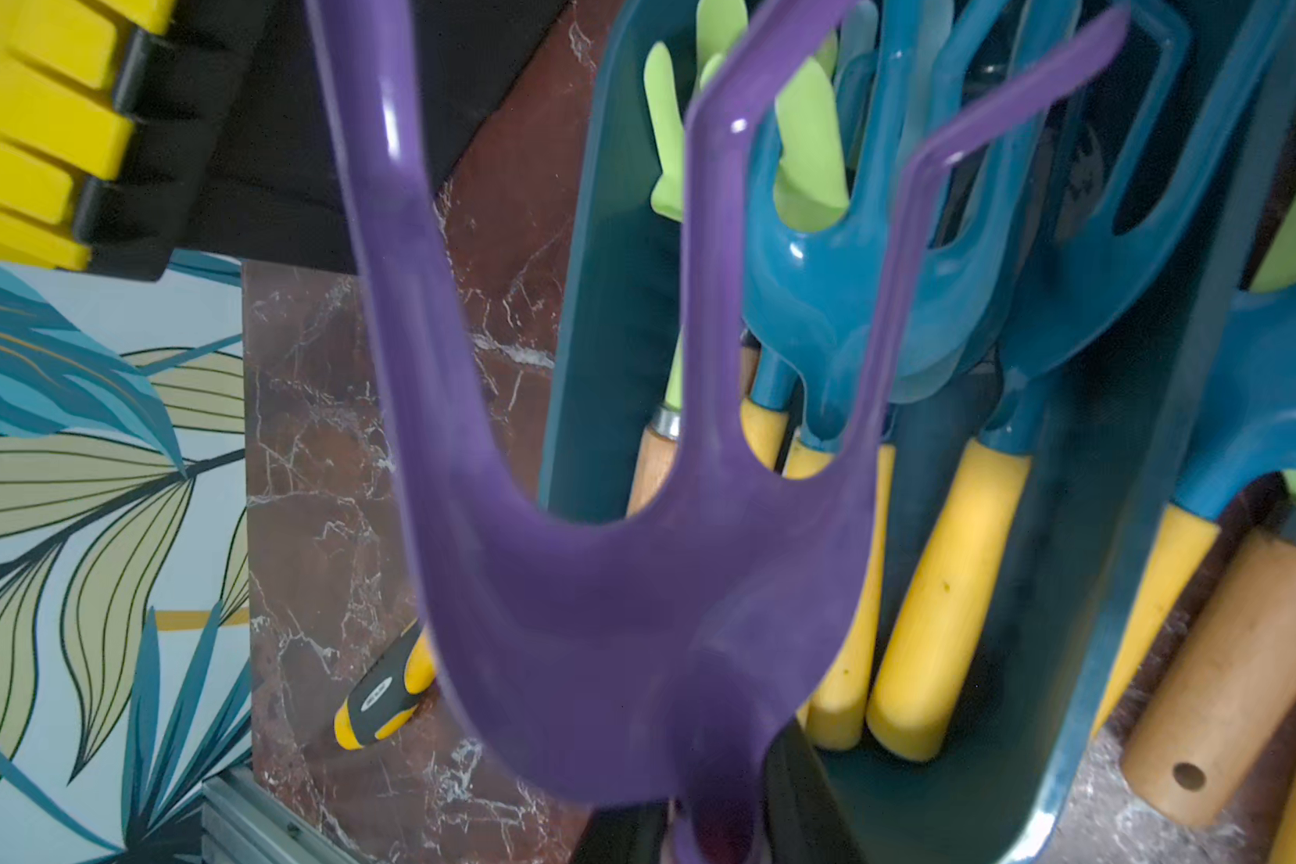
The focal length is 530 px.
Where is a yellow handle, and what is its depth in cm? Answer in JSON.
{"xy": [936, 636], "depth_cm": 16.3}
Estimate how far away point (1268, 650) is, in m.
0.14
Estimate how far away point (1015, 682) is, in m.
0.16
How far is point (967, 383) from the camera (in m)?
0.17
